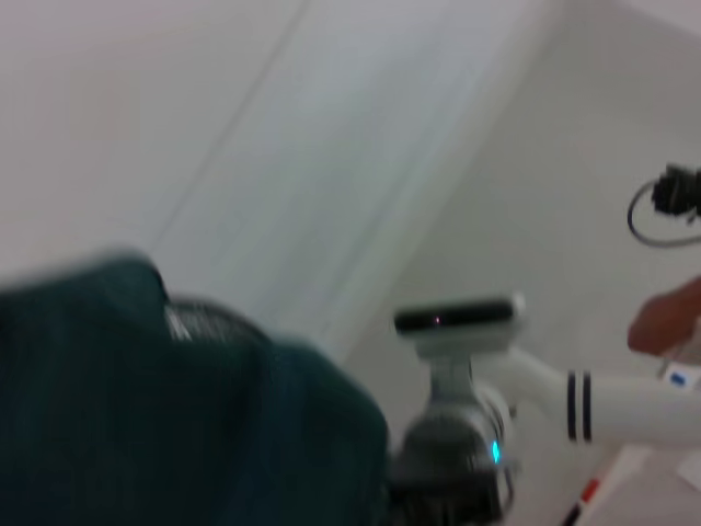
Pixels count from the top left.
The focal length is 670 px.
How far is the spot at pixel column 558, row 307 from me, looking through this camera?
about 166.5 cm
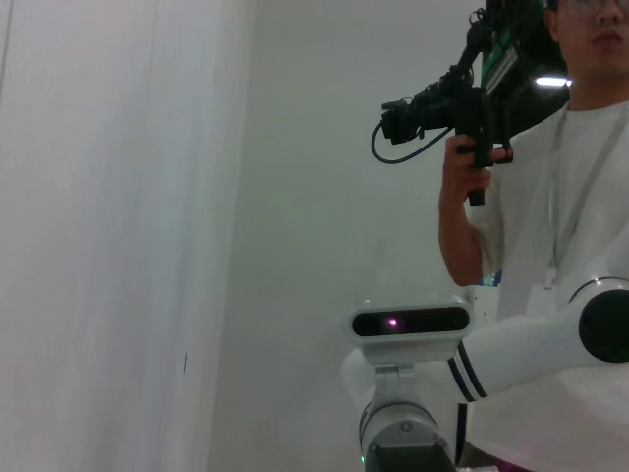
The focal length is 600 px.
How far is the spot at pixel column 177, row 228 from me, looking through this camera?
about 113.8 cm
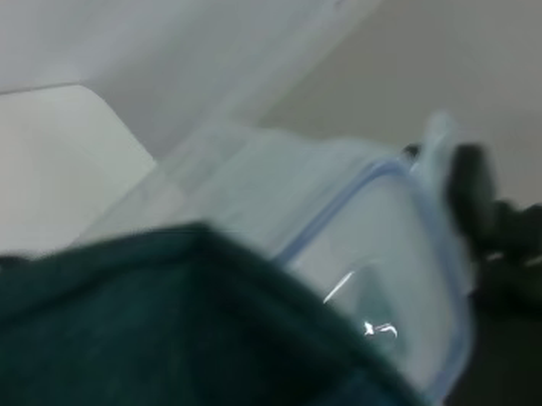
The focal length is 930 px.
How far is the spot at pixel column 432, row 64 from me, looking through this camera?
about 152.6 cm
